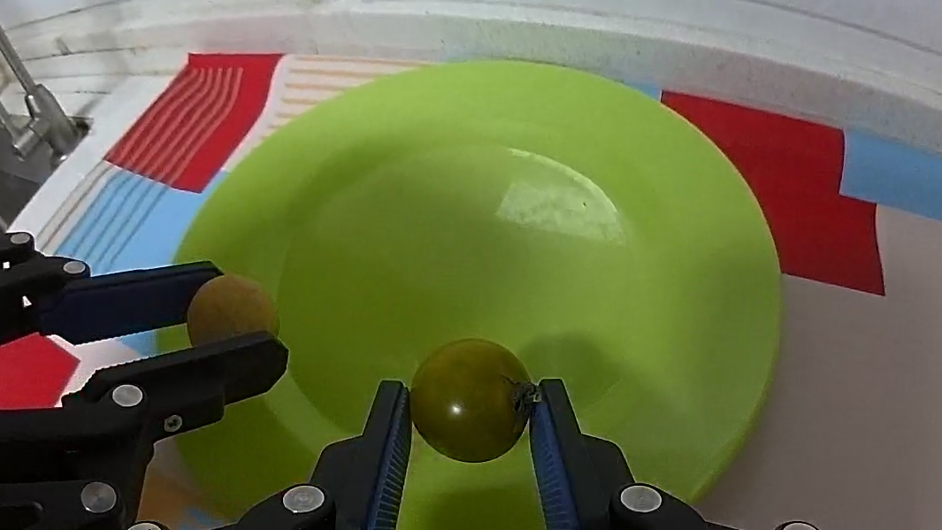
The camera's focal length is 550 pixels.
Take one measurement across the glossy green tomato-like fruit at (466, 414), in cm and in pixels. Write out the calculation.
Real size: about 2.7 cm
Endpoints: (458, 459), (481, 340)
Size in pixels = sqrt((481 - 458)^2 + (459 - 340)^2) = 121 px
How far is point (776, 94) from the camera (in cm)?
20.2
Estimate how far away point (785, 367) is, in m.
0.156
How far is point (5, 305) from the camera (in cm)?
10.7
